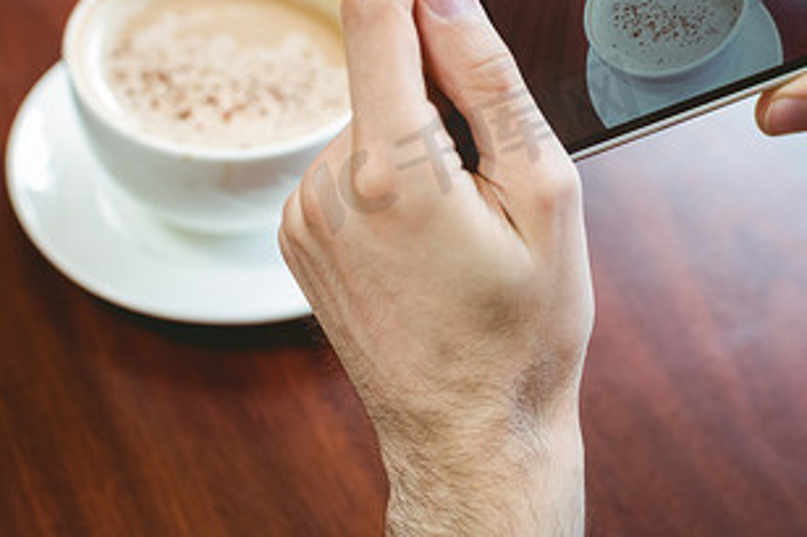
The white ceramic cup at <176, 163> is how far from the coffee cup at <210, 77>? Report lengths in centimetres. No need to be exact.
6 cm
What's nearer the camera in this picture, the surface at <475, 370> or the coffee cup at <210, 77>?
The surface at <475, 370>
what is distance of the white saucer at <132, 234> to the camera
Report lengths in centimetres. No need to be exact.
63 cm
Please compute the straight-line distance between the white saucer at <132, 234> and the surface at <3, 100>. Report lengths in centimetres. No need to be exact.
8 cm
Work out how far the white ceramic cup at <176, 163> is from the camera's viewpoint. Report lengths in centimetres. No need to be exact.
59 cm
